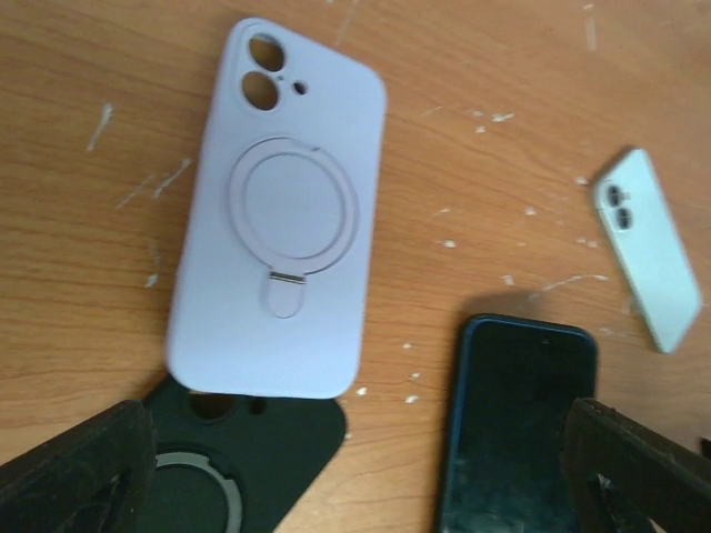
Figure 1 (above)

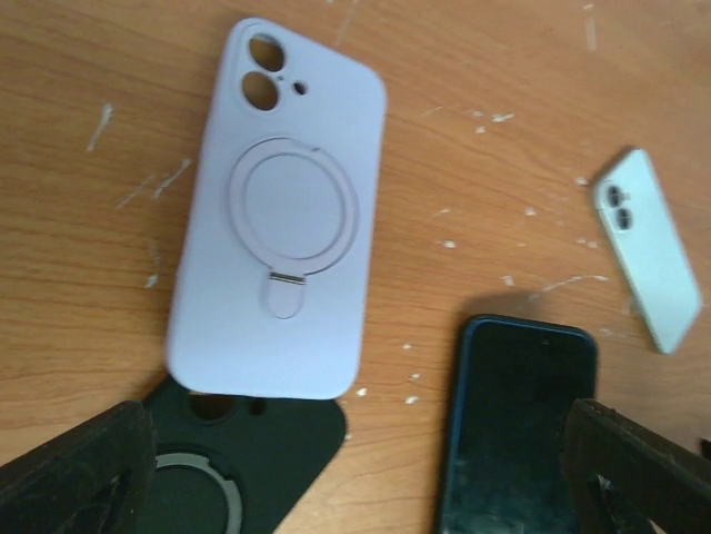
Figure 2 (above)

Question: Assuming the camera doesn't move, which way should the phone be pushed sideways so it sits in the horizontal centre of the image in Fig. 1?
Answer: left

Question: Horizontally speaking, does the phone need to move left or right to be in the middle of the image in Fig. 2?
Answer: left

